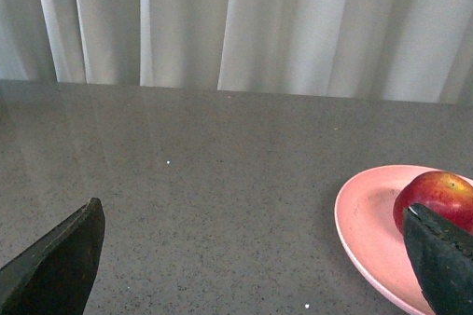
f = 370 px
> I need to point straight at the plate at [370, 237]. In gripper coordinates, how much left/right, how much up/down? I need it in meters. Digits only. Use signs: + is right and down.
[0.160, 0.227]
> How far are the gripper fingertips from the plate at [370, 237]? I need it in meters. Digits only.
0.352
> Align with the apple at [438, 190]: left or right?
right
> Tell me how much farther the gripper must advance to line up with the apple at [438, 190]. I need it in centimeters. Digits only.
20.8
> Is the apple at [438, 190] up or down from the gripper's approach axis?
down
